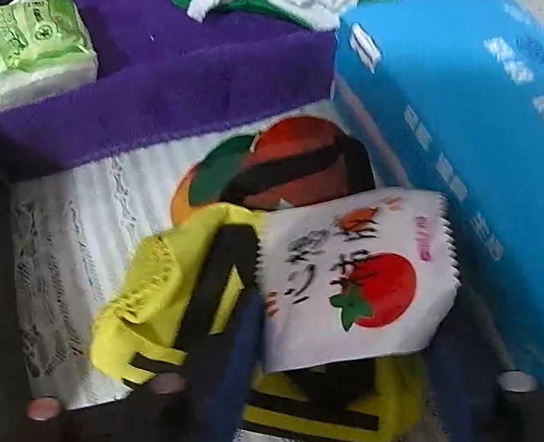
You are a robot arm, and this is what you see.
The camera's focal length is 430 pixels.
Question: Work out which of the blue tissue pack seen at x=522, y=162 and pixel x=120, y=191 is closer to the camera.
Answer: Should be the blue tissue pack seen at x=522, y=162.

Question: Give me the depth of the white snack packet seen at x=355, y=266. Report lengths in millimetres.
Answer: It's about 103 millimetres away.

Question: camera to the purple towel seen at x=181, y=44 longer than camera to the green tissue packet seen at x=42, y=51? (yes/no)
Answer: yes

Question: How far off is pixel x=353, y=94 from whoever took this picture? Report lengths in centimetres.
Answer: Maybe 16.3 centimetres.

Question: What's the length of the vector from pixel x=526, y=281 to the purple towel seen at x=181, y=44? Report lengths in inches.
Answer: 7.8 inches or so.

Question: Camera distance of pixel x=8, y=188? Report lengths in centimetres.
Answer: Somewhere near 17.0 centimetres.

